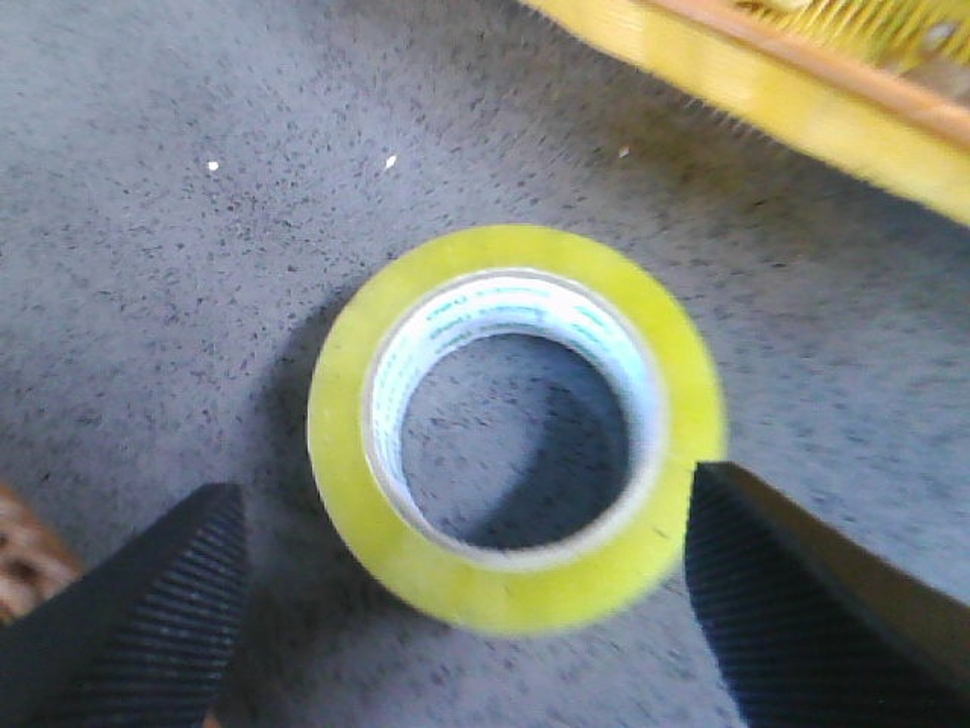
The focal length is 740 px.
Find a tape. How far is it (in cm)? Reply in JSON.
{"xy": [503, 279], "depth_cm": 22.6}
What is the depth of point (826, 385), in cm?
24.9
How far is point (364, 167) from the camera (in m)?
0.30
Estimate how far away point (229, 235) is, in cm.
29.1
